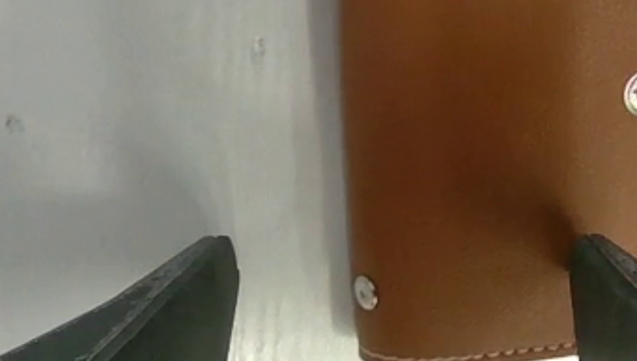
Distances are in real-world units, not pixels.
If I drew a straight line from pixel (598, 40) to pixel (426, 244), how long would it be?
Close to 1.9 inches.
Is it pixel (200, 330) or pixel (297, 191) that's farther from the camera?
Looks like pixel (297, 191).
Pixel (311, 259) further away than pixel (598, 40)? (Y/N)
Y
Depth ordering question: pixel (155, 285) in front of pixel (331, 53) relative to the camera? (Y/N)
Y
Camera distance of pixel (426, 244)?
The depth is 5.9 inches.
